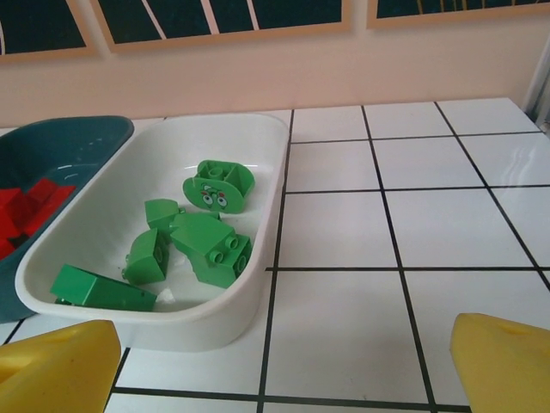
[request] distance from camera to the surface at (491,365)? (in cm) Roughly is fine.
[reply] 8 cm
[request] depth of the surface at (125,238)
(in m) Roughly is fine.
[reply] 0.32 m
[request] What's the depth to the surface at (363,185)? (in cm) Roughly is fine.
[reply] 35 cm
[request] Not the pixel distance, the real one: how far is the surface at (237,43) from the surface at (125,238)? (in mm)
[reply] 295 mm
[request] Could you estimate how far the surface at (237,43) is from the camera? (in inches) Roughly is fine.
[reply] 18 in
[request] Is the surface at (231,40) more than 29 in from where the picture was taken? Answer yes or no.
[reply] No
